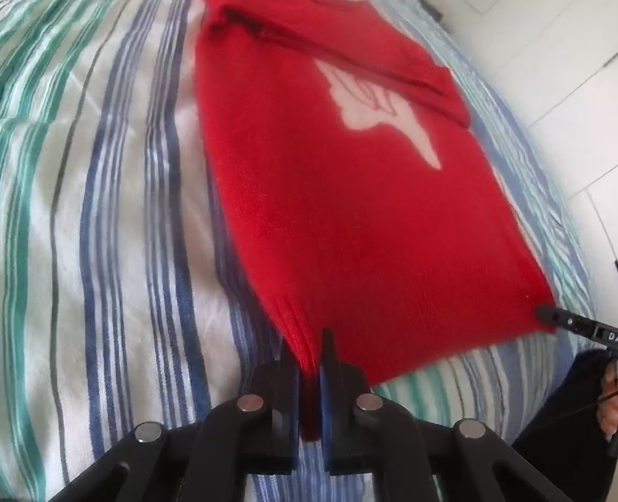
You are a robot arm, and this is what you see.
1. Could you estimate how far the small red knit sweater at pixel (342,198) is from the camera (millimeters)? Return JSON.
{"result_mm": 188}
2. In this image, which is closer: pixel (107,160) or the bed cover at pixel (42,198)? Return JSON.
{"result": "bed cover at pixel (42,198)"}
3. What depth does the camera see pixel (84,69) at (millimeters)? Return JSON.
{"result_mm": 146}
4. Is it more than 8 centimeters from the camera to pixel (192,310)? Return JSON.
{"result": true}
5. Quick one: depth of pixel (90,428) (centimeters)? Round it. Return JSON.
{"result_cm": 8}
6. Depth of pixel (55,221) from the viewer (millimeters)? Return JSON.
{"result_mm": 108}
